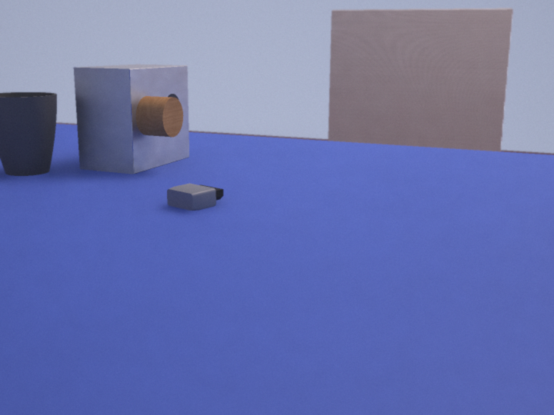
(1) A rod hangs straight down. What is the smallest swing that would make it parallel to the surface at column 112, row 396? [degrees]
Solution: 90°.
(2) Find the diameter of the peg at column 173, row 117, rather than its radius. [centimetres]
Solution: 3.3 centimeters.
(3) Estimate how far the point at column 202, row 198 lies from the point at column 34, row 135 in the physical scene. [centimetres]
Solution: 18.2 centimeters.
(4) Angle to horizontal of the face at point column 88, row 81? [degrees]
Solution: 90°.
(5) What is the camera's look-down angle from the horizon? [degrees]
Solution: 14°.
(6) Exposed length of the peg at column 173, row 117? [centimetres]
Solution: 2.6 centimeters.
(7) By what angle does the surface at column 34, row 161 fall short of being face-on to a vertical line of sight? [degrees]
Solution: 77°.
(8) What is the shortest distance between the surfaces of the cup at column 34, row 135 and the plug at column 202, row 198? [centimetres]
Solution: 15.4 centimeters.
